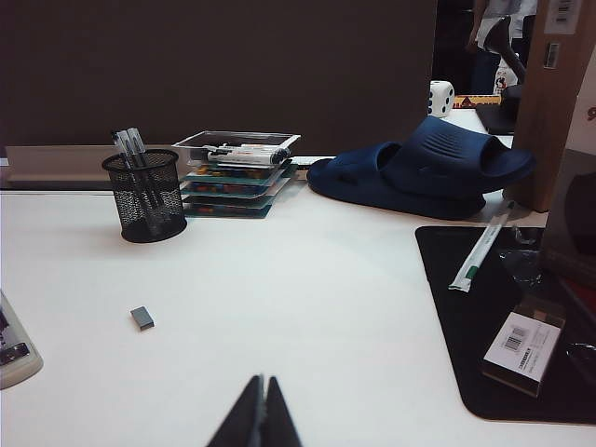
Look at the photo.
Range to point [470, 341]? Report lengths in m. -> 0.348 metres
Along the viewing direction, how far away is point [155, 428]? Report lengths in m. -> 0.289 metres
Taking 0.43 metres as the threshold, is point [301, 222] beyond it from the camera? Return a boolean. -> true
Tell me the distance between the camera and point [564, 375]. Report lengths in m. -> 0.309 metres
How far from the camera would you say point [64, 408] is? Report lengths in m. -> 0.308 metres
depth of point [561, 151]
Report lengths in m. -> 0.523 metres
